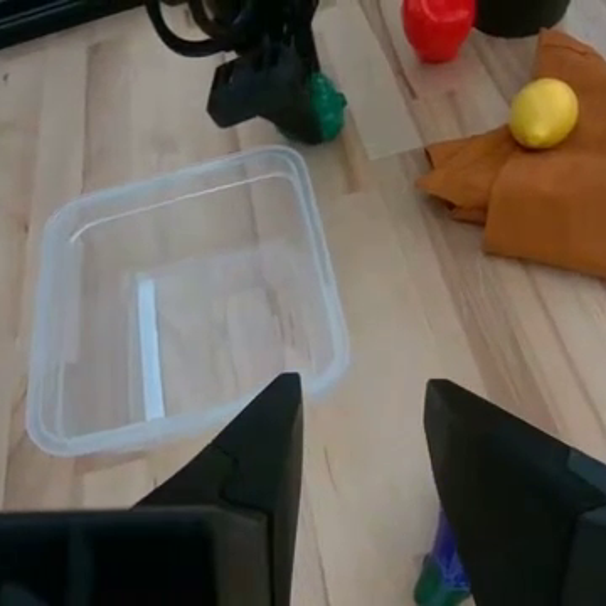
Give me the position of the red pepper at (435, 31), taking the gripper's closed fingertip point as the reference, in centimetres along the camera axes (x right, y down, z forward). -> (8.8, -23.3, 31.0)
